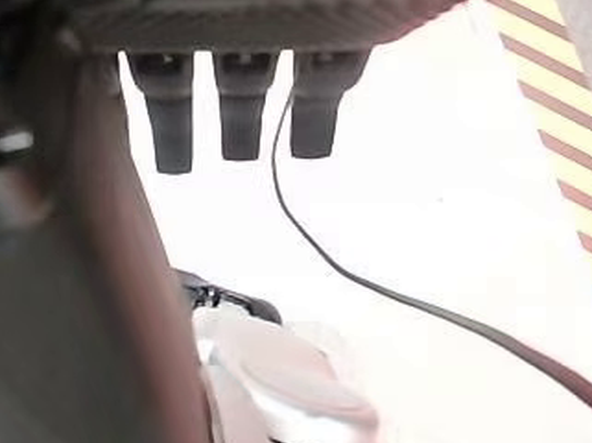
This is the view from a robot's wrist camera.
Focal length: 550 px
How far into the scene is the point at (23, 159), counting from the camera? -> Looks like 5.0 cm.
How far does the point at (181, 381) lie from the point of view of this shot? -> Roughly 8.1 cm.
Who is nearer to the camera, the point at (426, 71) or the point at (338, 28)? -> The point at (338, 28) is the nearer one.
